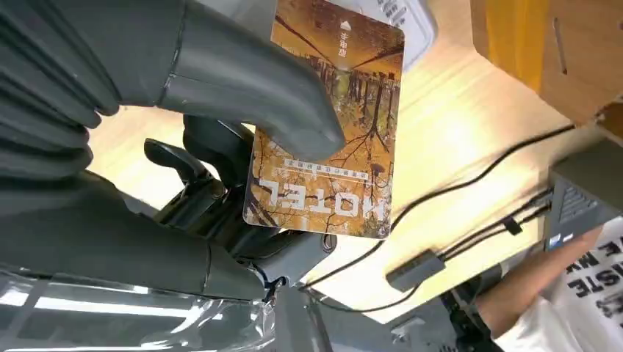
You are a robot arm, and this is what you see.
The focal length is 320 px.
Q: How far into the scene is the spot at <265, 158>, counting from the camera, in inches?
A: I'd estimate 4.6 inches.
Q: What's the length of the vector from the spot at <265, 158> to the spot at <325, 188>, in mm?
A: The distance is about 26 millimeters.
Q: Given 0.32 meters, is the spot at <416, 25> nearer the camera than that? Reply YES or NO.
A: YES
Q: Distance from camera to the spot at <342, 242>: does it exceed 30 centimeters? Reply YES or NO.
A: YES
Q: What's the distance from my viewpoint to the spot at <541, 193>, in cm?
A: Estimated at 47.5 centimeters.
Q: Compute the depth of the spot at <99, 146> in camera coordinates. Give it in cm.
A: Close to 20.0 centimeters.
